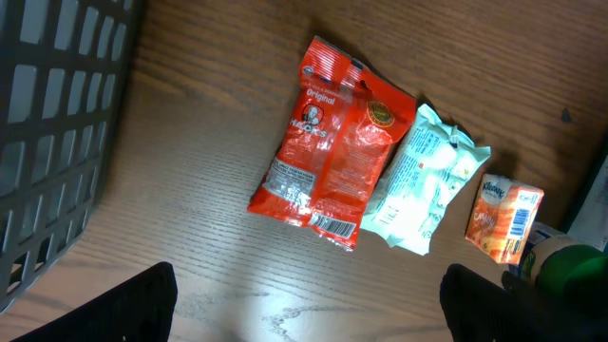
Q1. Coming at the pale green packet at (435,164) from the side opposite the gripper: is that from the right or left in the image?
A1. right

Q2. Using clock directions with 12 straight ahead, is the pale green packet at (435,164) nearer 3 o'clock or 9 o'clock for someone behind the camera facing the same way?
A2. 3 o'clock

